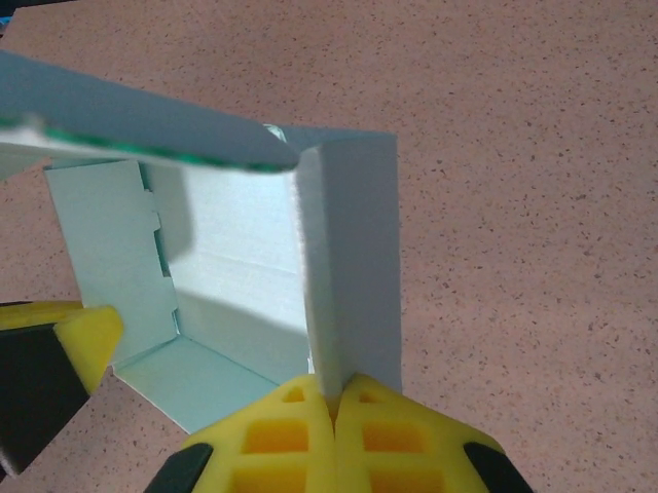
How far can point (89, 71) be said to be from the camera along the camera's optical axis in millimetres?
489

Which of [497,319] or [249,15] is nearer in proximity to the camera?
[497,319]

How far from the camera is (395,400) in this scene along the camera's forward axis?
78 millimetres

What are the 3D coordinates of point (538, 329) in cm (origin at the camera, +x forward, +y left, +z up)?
(27.7, -14.4, -5.4)

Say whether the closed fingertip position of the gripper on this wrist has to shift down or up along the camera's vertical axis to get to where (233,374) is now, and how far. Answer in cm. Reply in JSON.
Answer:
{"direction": "down", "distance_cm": 2.2}

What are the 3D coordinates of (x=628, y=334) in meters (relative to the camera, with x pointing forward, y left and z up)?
(0.263, -0.197, -0.055)

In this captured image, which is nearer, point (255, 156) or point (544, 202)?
point (255, 156)

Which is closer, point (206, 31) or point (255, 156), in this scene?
point (255, 156)

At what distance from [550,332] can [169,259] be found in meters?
0.249

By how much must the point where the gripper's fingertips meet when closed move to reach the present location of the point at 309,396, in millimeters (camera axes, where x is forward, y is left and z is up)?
(-13, 5, 5)

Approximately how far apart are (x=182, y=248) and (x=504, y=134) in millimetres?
271

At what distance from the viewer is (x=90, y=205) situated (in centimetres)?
18.3

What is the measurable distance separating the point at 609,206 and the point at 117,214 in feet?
1.058

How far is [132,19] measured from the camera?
50.2 centimetres

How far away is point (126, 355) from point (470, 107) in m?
0.320

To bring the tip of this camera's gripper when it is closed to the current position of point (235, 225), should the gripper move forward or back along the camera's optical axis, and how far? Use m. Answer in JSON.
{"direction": "forward", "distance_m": 0.070}

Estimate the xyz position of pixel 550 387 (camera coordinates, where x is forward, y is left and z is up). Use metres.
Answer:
(0.264, -0.145, -0.091)

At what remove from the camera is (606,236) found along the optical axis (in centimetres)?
28.6

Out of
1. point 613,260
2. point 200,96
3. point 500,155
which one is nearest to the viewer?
point 613,260

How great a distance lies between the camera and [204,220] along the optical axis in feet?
0.582

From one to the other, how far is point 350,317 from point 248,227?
8.3 cm

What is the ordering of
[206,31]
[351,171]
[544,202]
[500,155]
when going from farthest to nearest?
[206,31] > [500,155] > [544,202] > [351,171]

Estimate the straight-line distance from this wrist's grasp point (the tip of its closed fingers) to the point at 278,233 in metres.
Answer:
0.071

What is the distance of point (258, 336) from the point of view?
173 millimetres

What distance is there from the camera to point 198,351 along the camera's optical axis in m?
0.204

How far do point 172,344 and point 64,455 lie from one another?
21.5 centimetres

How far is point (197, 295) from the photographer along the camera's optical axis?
0.654 ft
